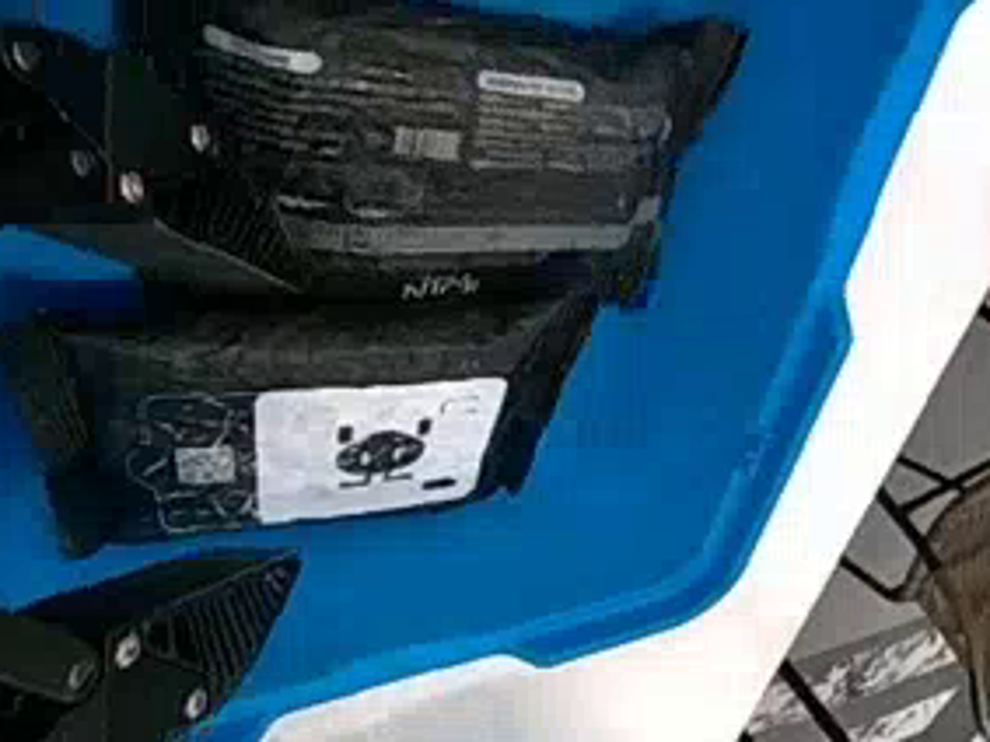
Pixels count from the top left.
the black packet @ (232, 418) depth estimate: 19 centimeters
